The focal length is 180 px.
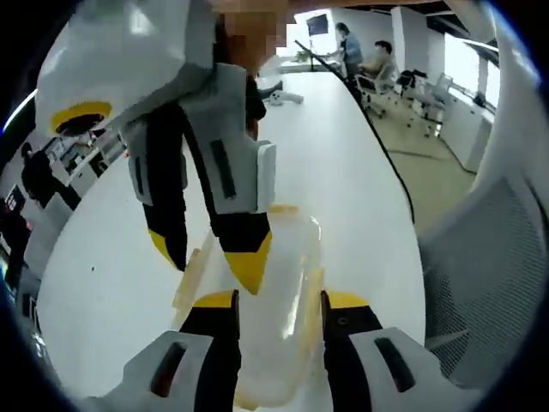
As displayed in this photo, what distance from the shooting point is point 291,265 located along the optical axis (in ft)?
0.702

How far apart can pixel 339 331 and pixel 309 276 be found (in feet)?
0.470

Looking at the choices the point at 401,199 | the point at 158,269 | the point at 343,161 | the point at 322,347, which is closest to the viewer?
the point at 322,347

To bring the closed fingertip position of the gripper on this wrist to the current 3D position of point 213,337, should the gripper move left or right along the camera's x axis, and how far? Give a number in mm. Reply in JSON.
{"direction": "left", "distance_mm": 23}

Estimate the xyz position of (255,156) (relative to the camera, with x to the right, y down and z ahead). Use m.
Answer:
(-0.010, -0.022, 0.076)

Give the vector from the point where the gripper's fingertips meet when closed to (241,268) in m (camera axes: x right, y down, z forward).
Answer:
(-0.020, -0.014, -0.020)

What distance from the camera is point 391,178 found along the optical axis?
290 millimetres

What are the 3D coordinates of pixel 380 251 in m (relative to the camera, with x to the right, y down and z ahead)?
(0.131, 0.058, 0.205)

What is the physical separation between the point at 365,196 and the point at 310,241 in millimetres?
122

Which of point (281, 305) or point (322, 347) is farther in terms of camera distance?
point (281, 305)

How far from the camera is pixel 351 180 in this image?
0.299m

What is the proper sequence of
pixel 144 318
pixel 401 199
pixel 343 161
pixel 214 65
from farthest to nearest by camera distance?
pixel 343 161 → pixel 401 199 → pixel 144 318 → pixel 214 65

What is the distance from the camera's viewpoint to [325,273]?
0.659 feet

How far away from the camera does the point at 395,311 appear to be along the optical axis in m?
0.151

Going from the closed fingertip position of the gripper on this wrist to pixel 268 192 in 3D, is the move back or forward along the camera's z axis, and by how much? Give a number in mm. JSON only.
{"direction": "back", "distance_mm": 40}

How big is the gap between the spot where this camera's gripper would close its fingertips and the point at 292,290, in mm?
83

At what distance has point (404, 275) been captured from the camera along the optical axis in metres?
0.177

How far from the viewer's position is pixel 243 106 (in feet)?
0.211

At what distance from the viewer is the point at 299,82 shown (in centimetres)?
94.1

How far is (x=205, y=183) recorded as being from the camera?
84 mm

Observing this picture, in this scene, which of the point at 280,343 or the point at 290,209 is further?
the point at 290,209

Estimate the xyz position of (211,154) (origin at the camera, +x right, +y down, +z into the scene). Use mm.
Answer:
(-29, -23, 73)

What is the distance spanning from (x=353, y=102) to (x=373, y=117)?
224.4 cm

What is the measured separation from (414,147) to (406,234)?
7.273 ft

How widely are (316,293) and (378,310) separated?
7.7 centimetres

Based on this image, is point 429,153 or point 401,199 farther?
point 429,153

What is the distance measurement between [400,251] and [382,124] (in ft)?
8.522
